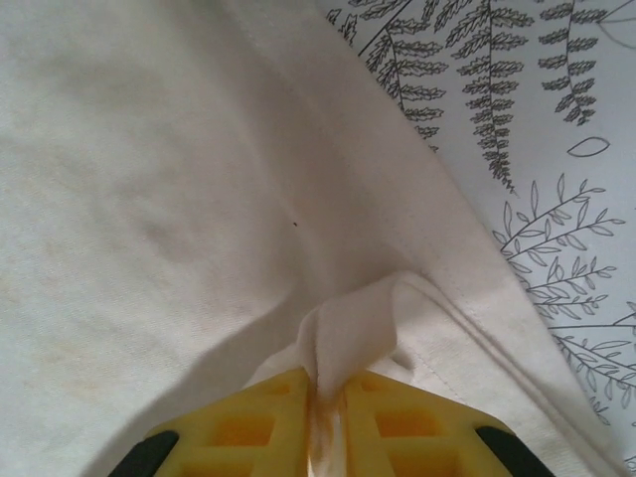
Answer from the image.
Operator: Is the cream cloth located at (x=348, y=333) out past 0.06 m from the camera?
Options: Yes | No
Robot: Yes
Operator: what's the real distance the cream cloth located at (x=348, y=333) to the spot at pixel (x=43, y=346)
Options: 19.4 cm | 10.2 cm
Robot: 10.2 cm
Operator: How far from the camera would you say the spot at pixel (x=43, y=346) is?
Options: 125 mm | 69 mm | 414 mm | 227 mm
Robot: 125 mm
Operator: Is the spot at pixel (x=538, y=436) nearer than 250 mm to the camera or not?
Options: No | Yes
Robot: Yes
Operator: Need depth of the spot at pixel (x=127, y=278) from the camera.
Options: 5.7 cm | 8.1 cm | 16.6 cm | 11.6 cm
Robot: 11.6 cm
